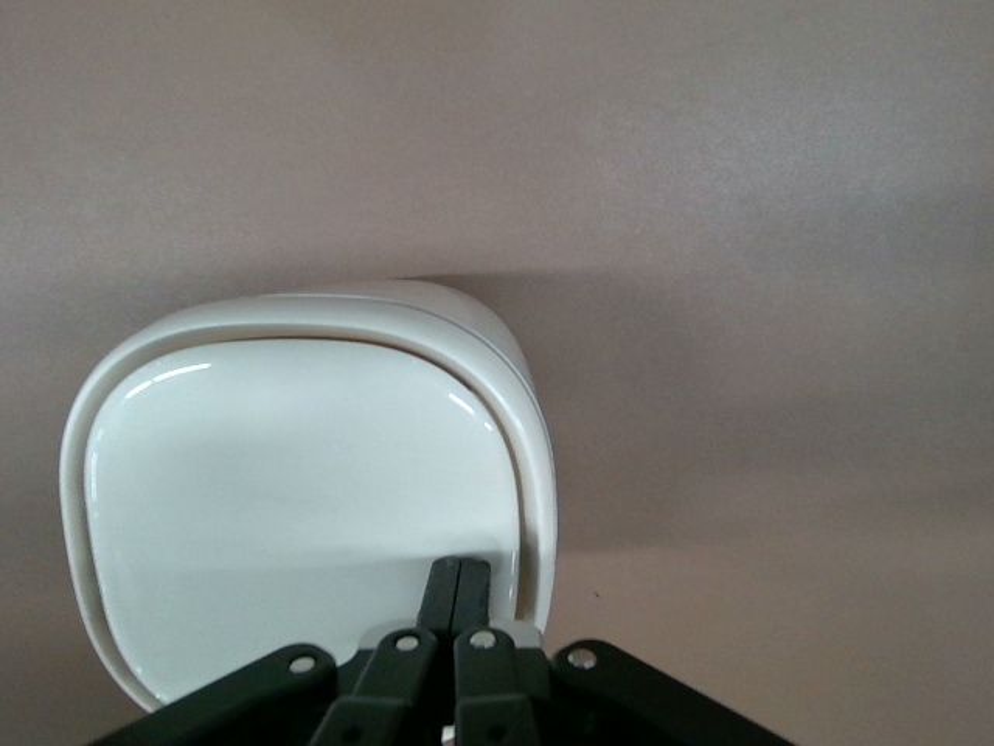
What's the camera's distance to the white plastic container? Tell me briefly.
0.150 m, roughly.
